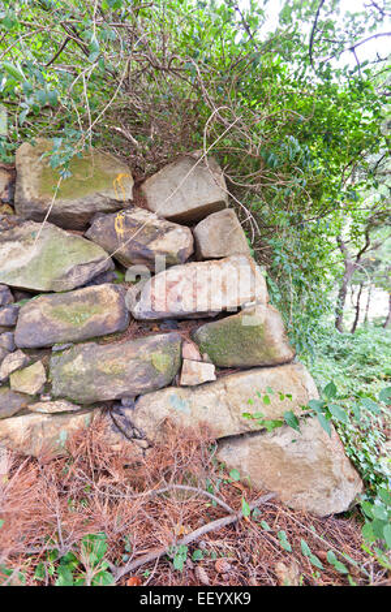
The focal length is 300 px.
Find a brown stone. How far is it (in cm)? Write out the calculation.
Pixel: (296, 466)
Opposite edges: (219, 443), (361, 488)
Apparent size = √((361 - 219)² + (488 - 443)²) = 149 px
Actual size ≈ 80.0 cm
Distance = focal length × actual size / apparent size = 300 × 80.0 / 149 = 161.1 cm
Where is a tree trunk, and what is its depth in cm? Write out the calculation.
Pixel: (343, 294)
Opposite edges: (336, 328), (348, 261)
Apparent size = √((348 - 336)² + (328 - 261)²) = 68 px
Actual size ≈ 113.5 cm
Distance = focal length × actual size / apparent size = 300 × 113.5 / 68 = 500.7 cm
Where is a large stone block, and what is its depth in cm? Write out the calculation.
Pixel: (227, 401)
Opposite edges: (133, 419), (314, 386)
Apparent size = √((314 - 133)² + (419 - 386)²) = 184 px
Actual size ≈ 103.2 cm
Distance = focal length × actual size / apparent size = 300 × 103.2 / 184 = 168.3 cm
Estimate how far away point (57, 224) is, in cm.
192.0
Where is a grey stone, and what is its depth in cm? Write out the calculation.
Pixel: (71, 192)
Opposite edges: (16, 184), (132, 189)
Apparent size = √((132 - 16)² + (189 - 184)²) = 116 px
Actual size ≈ 71.4 cm
Distance = focal length × actual size / apparent size = 300 × 71.4 / 116 = 184.7 cm
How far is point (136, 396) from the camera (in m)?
1.74
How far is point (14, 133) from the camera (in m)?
1.91
